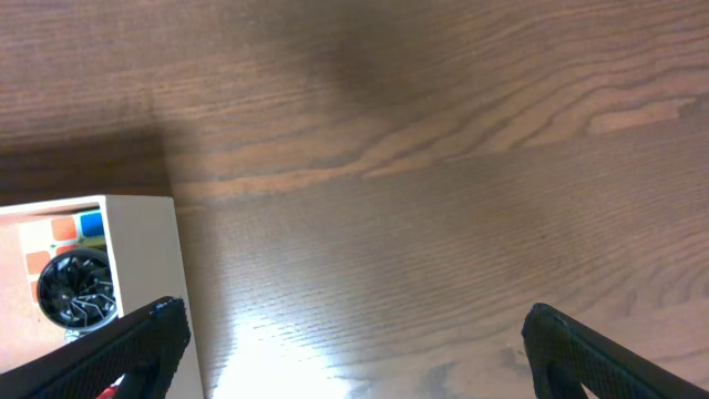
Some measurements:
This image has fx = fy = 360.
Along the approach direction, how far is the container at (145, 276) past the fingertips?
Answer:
121 mm
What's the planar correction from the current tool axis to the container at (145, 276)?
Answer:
Left: 137 mm / down: 74 mm
